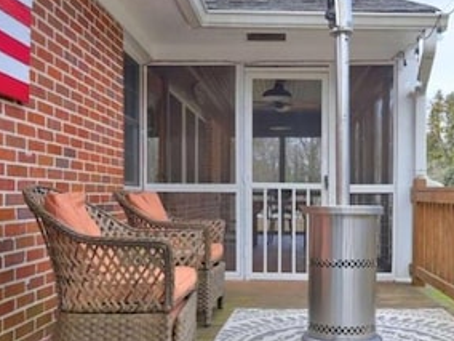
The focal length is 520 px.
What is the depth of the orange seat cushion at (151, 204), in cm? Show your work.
Edges: (133, 192), (167, 221)
Real span: about 32.3 cm
Apparent span = sqrt((167 - 133)^2 + (221 - 192)^2) = 45 px
Depth = focal length * real span / apparent span = 520 * 32.3 / 45 = 373.2 cm
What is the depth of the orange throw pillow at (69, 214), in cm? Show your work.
Edges: (46, 196), (101, 235)
Real span: about 29.9 cm
Apparent span = sqrt((101 - 46)^2 + (235 - 196)^2) = 67 px
Depth = focal length * real span / apparent span = 520 * 29.9 / 67 = 232.1 cm
